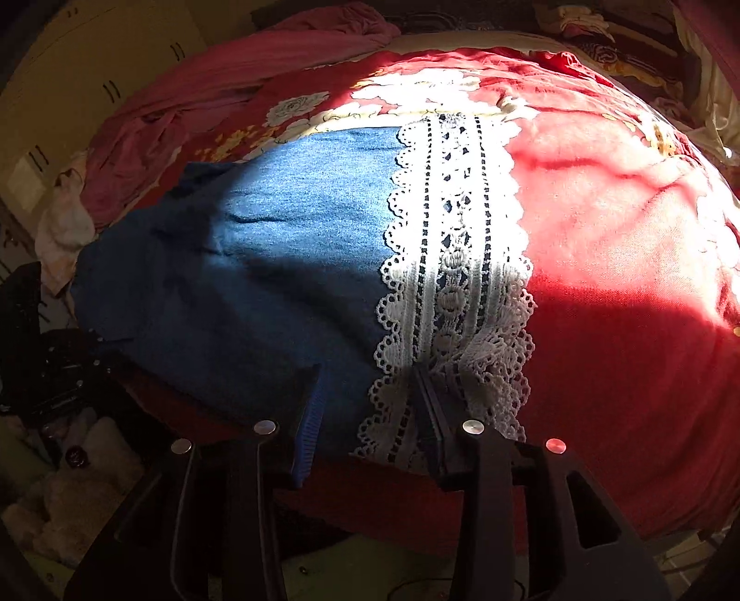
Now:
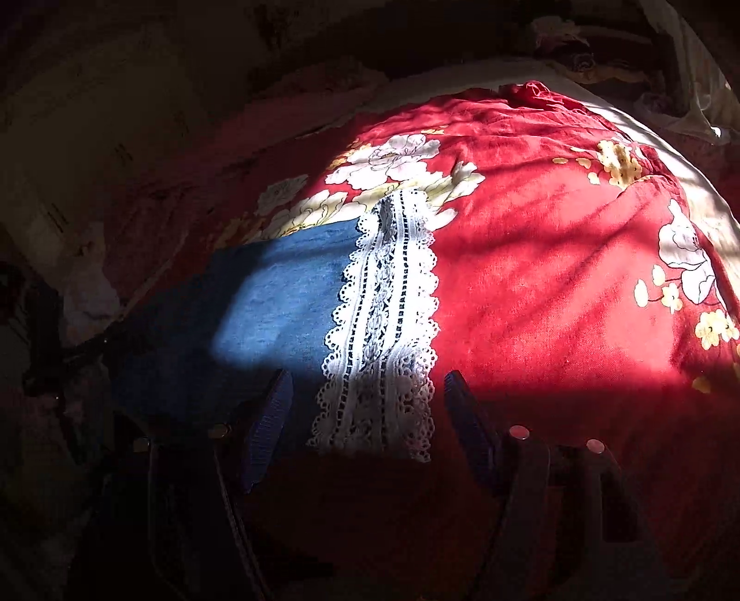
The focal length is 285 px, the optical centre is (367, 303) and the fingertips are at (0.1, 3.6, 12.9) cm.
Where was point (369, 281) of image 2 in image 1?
[434, 170]
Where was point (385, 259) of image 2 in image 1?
[453, 151]
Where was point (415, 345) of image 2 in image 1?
[508, 244]
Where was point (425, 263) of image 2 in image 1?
[502, 163]
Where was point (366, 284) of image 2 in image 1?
[431, 172]
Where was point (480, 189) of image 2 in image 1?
[539, 118]
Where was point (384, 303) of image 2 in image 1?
[461, 194]
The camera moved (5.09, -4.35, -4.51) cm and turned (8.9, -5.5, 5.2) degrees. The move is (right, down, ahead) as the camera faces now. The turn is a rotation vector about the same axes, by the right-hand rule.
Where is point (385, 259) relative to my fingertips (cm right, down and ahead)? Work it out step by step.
In image 1: (453, 151)
Lens distortion: too large to triangulate
Depth by eye: about 19.8 cm
Right of the camera = (x - centre x) * depth / focal length = (385 - 367) * 19.8 / 285 = 1.3 cm
Down from the camera = (y - centre y) * depth / focal length = (259 - 303) * 19.8 / 285 = -3.1 cm
Offset = (right, down, depth) - fingertips = (1.3, -3.1, 19.8) - (0.1, 3.6, 12.9) = (1.2, -6.7, 6.9) cm
Would closing now pinch that exact spot? no
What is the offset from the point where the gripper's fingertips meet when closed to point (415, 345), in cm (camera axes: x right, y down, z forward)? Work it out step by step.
In image 1: (508, 244)
Lens distortion: too large to triangulate
Depth by eye: about 16.0 cm
Right of the camera = (x - centre x) * depth / focal length = (415 - 367) * 16.0 / 285 = 2.7 cm
Down from the camera = (y - centre y) * depth / focal length = (345 - 303) * 16.0 / 285 = 2.4 cm
Offset = (right, down, depth) - fingertips = (2.7, 2.4, 16.0) - (0.1, 3.6, 12.9) = (2.6, -1.2, 3.1) cm
Would closing now pinch that exact spot? no
